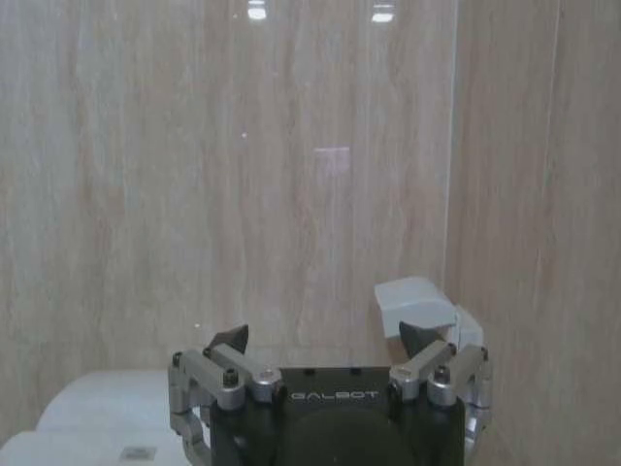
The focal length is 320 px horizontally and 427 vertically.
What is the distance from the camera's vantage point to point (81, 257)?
0.620 meters

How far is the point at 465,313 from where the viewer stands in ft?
1.711

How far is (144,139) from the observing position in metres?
0.596

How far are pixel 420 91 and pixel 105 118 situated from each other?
59.6cm

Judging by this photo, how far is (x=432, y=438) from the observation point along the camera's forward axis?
0.403ft

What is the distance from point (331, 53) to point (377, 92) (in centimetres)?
10.2

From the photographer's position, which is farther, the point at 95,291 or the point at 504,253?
the point at 95,291

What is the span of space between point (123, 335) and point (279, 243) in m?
0.351

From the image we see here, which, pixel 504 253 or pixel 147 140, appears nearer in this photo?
pixel 504 253

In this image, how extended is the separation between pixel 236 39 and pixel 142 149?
9.37 inches

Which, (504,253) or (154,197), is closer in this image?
(504,253)

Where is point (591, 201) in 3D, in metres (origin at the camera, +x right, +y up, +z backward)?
(0.261, 0.025, -0.300)

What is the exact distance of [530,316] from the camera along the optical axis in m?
0.380

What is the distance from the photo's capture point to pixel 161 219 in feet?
2.014

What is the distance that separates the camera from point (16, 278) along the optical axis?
622 mm

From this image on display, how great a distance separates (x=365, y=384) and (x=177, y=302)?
577 millimetres

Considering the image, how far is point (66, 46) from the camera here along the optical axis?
1.893 feet

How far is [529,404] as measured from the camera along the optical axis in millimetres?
379

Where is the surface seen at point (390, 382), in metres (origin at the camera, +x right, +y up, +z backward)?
(0.033, -0.049, -0.141)

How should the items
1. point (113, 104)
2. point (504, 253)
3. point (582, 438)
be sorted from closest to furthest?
1. point (582, 438)
2. point (504, 253)
3. point (113, 104)

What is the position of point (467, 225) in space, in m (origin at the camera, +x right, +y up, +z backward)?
(0.257, 0.014, -0.537)

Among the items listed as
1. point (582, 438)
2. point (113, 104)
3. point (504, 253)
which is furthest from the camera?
point (113, 104)

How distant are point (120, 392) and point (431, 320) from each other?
1.681 feet
